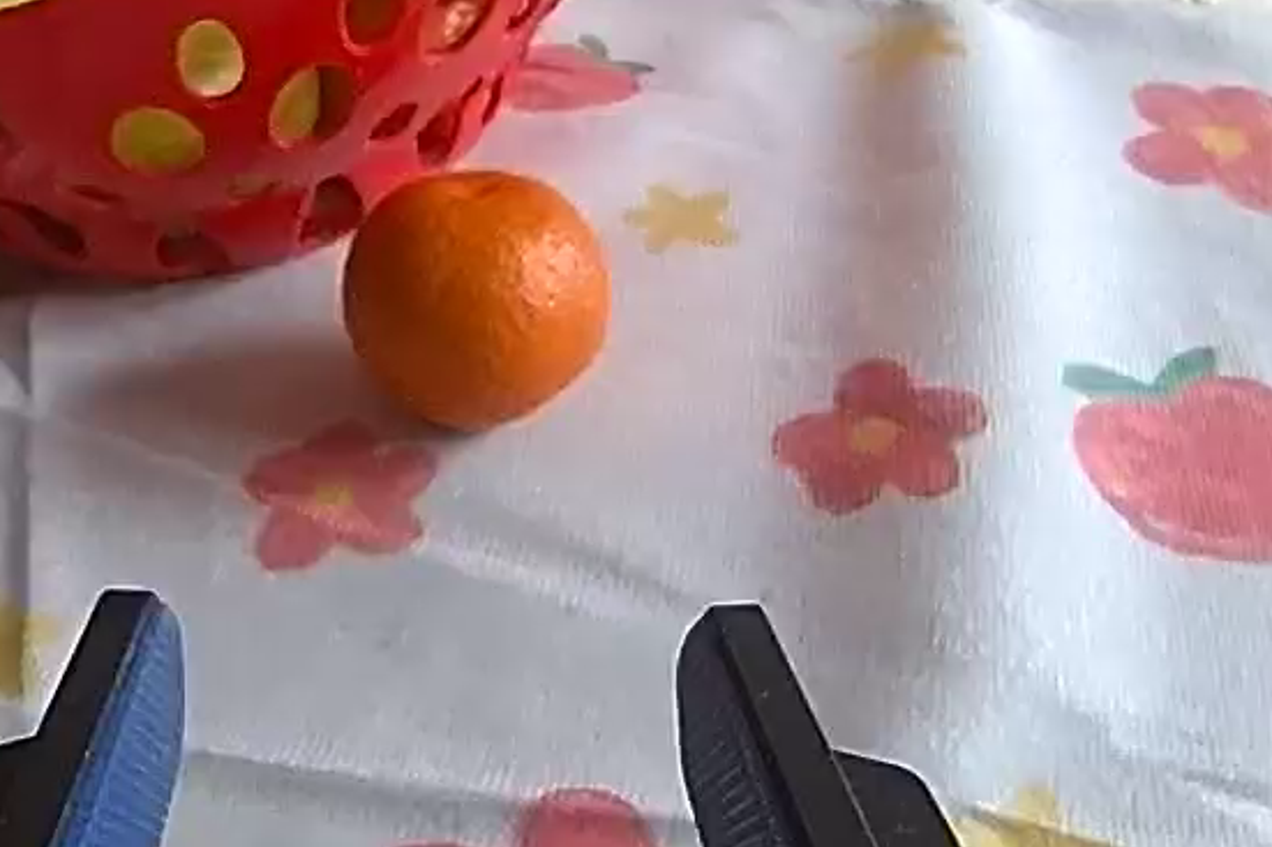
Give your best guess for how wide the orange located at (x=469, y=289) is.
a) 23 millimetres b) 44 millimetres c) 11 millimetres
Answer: b)
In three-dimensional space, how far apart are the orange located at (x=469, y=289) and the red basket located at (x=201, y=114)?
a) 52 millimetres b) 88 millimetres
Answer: a)
